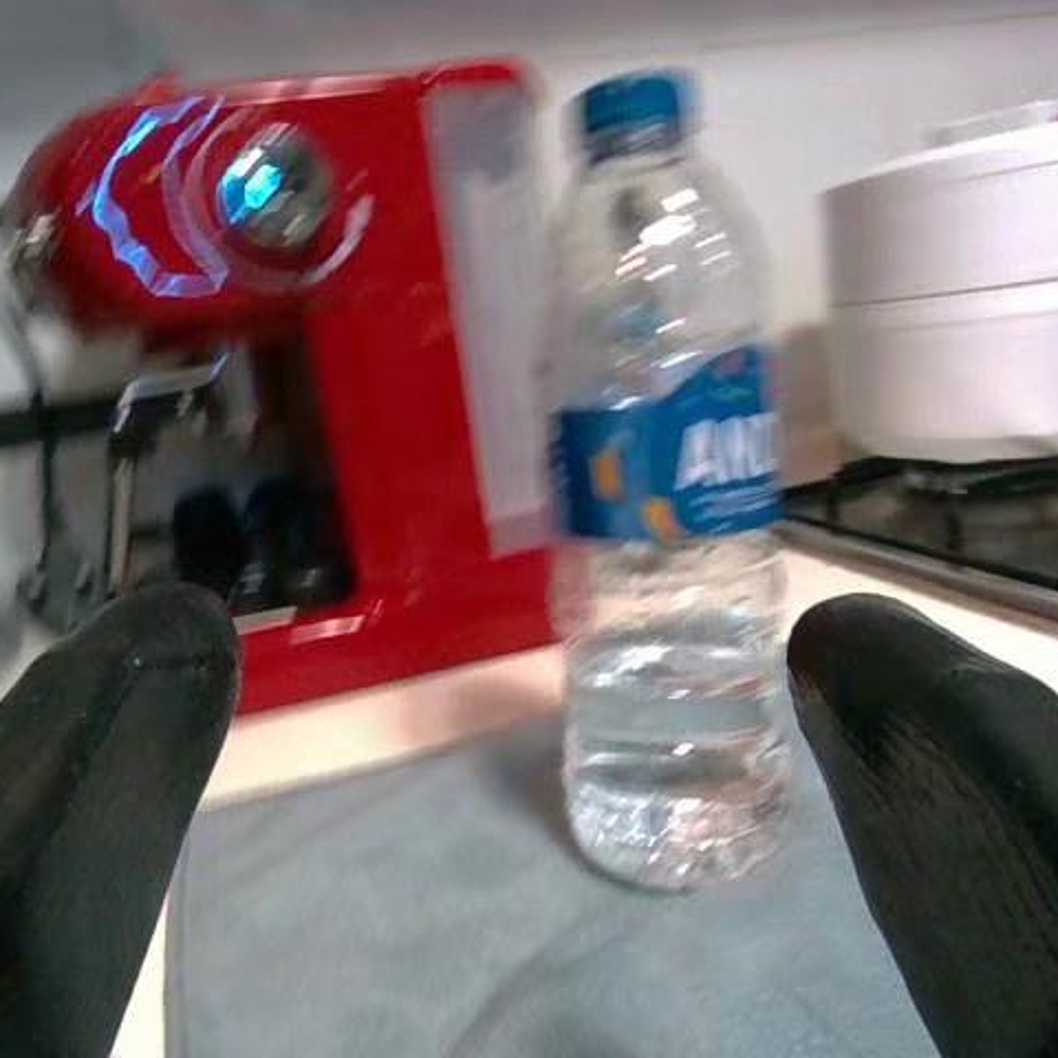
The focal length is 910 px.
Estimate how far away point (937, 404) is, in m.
0.51
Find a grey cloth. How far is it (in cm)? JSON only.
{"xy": [411, 909], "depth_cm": 25.5}
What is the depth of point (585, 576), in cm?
23.6
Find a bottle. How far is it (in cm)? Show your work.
Pixel: (666, 571)
Edges: (646, 73), (678, 888)
Apparent size = √((678 - 646)² + (888 - 73)²) = 816 px
Physical size ≈ 20.7 cm
Distance = focal length × physical size / apparent size = 910 × 20.7 / 816 = 23.1 cm
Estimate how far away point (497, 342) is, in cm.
43.1
